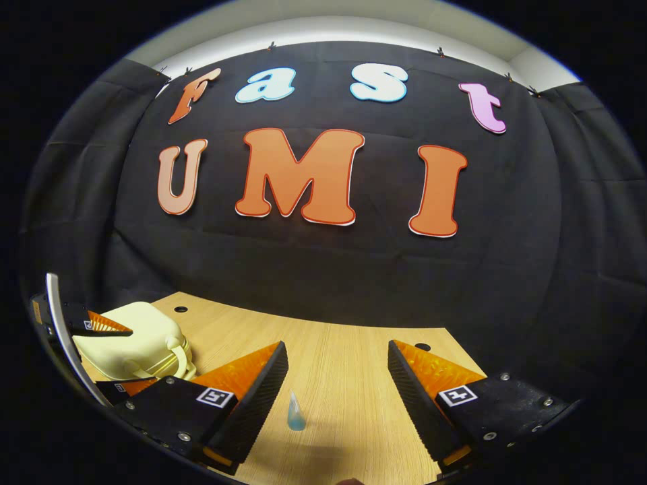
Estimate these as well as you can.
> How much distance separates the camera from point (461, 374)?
roughly 3.0 inches
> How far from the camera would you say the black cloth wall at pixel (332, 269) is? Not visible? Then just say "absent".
roughly 24.4 inches
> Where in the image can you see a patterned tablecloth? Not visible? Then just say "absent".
absent
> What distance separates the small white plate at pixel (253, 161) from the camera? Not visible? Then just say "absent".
absent
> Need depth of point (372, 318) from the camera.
roughly 25.7 inches
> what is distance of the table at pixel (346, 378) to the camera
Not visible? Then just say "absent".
roughly 16.1 inches
